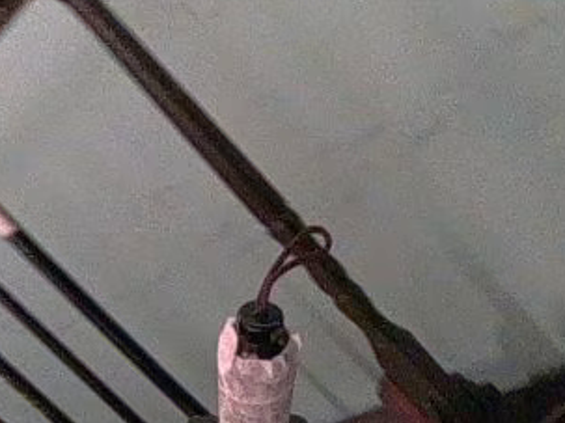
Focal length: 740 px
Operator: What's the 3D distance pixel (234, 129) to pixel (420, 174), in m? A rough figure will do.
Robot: 0.10 m
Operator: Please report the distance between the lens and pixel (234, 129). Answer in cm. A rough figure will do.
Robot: 40 cm
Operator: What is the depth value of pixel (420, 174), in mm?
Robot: 389 mm
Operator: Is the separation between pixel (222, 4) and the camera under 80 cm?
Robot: Yes
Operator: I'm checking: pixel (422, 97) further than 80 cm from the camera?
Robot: No
